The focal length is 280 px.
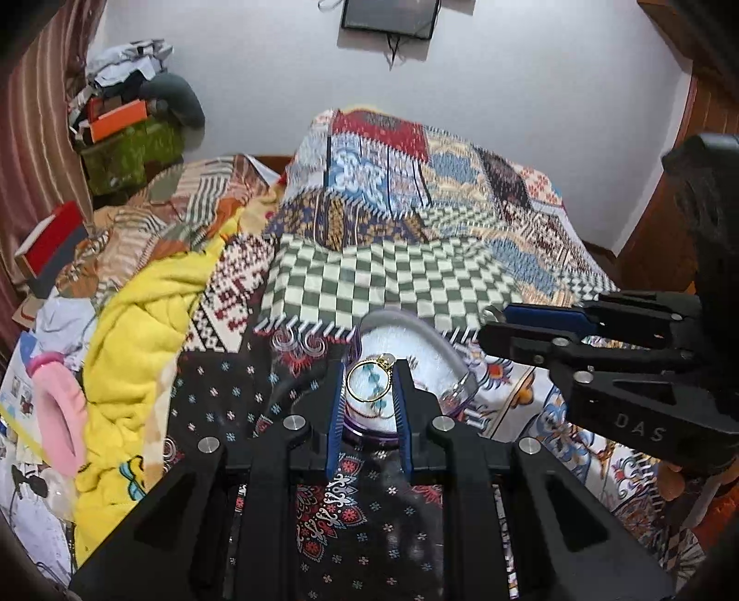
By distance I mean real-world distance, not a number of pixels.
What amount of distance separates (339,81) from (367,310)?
51.48 inches

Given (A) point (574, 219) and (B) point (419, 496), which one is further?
(A) point (574, 219)

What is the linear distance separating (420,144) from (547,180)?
0.423 metres

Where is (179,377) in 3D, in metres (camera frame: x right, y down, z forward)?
(-0.158, 0.066, 0.190)

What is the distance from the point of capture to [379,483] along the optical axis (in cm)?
15.6

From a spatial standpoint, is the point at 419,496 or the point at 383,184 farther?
the point at 383,184

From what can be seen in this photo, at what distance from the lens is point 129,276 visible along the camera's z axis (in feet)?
1.377

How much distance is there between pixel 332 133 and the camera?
532mm

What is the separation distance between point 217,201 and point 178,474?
797mm

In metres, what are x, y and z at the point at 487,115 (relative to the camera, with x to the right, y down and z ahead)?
(0.604, -0.936, 1.146)

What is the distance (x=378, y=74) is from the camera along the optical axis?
1.025 meters

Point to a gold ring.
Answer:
(370, 380)

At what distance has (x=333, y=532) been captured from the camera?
0.129m

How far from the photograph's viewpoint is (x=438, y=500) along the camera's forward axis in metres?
0.148

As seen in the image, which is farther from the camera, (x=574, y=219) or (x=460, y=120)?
(x=574, y=219)

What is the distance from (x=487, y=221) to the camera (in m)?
0.466

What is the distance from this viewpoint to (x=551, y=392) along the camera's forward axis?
212mm

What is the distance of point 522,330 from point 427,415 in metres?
0.067
